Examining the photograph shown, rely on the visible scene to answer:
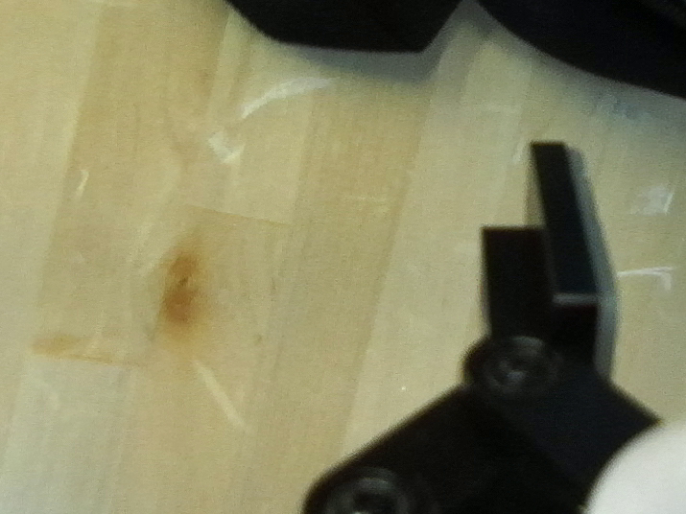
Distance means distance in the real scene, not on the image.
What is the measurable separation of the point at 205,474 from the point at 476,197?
0.102 meters

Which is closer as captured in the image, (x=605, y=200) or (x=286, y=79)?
(x=286, y=79)

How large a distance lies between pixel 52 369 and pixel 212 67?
84 mm

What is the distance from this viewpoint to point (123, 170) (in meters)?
0.251

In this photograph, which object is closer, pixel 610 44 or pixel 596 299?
pixel 596 299

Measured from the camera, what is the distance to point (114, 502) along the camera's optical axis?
10.70 inches

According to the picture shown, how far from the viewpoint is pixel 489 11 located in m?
0.256

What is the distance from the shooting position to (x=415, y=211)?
271 mm

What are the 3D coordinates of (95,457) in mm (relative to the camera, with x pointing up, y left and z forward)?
(-50, 61, 268)

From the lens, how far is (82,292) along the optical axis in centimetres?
25.6

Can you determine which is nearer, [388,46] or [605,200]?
[388,46]

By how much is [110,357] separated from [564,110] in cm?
13.6

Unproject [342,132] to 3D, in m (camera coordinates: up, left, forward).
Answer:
(0.032, 0.000, 0.261)

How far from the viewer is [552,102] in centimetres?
27.3

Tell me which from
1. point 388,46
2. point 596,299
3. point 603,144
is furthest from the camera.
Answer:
point 603,144

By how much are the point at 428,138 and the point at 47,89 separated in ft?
0.311

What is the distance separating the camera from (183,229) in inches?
10.15

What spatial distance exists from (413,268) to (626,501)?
0.202m

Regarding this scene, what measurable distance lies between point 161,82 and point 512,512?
0.559 ft

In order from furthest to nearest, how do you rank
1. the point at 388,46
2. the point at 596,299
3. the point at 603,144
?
the point at 603,144 > the point at 388,46 > the point at 596,299

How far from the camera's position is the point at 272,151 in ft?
0.847

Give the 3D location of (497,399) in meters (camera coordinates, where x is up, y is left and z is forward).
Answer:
(-0.014, -0.015, 0.100)

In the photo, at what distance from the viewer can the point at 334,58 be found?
256mm
